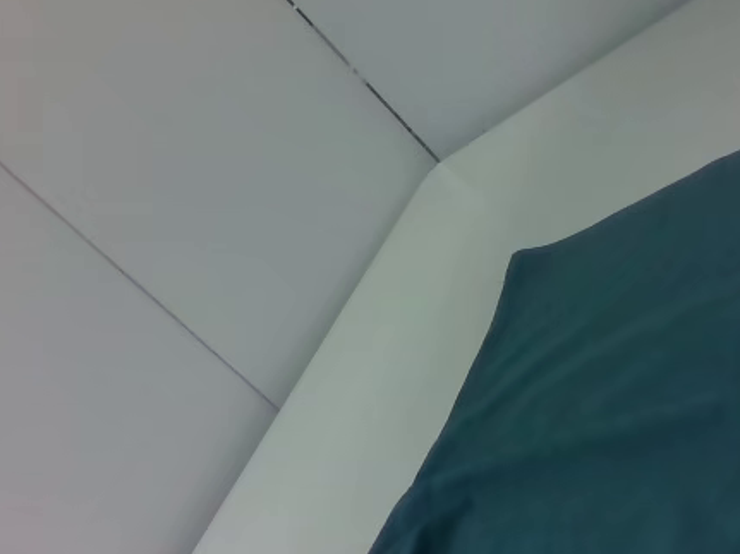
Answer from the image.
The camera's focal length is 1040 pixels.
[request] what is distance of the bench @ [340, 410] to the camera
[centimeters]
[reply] 88.9 cm
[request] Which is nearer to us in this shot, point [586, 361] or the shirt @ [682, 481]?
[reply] the shirt @ [682, 481]
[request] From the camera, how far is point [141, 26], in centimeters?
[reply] 103.6 cm
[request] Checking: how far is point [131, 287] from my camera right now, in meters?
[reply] 0.982 m
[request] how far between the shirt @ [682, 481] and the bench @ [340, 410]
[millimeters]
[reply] 452 mm
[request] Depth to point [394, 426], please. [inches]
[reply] 30.5 in
